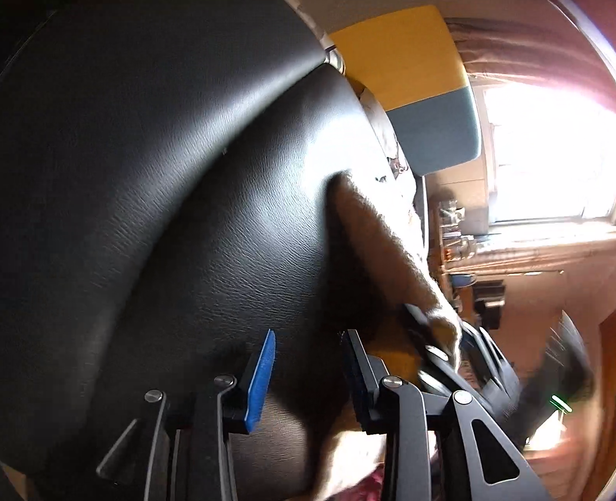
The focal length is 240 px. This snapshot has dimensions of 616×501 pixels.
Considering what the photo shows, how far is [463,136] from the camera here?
0.796 meters

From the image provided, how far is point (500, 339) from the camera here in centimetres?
211.3

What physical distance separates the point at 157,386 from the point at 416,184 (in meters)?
1.179

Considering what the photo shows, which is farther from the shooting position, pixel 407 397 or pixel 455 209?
pixel 455 209

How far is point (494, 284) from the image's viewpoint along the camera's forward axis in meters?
1.902

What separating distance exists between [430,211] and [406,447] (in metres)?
1.660

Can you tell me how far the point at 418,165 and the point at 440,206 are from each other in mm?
618

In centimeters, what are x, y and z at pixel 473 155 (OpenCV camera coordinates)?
(76.3, -45.7, 85.5)

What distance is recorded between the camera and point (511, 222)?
4.535ft

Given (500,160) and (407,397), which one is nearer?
(407,397)

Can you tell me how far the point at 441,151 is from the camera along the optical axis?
878mm

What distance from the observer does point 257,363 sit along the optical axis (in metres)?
0.085

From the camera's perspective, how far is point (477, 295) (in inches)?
82.07

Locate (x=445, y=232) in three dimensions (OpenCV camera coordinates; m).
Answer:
(0.881, -0.130, 1.357)

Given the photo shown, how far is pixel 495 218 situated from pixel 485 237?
0.197 meters

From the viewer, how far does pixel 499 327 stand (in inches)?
84.95

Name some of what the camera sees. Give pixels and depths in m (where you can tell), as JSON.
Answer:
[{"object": "pink cloth", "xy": [366, 488]}, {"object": "teal cushion", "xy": [437, 130], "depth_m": 0.805}, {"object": "yellow cushion", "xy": [402, 56]}, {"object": "black leather sofa", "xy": [152, 173]}, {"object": "bright window", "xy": [549, 153]}]

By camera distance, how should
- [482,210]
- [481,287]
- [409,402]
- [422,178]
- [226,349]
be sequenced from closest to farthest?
1. [409,402]
2. [226,349]
3. [422,178]
4. [482,210]
5. [481,287]
